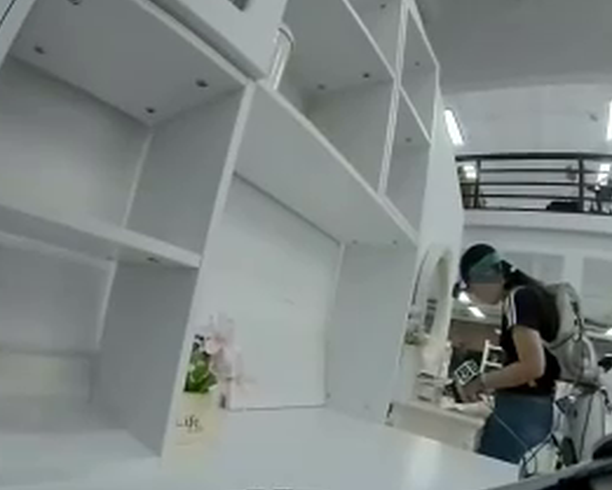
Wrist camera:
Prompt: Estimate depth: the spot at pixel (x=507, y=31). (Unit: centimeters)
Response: 391.6 centimeters

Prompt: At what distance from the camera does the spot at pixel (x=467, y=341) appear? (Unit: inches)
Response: 196.1 inches

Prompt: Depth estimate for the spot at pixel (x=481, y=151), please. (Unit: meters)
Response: 4.566 meters

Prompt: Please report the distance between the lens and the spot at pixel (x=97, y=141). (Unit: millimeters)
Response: 500 millimeters

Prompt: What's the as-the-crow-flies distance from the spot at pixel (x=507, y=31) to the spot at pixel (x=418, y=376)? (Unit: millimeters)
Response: 4464 millimeters

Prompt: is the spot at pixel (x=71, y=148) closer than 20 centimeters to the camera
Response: no

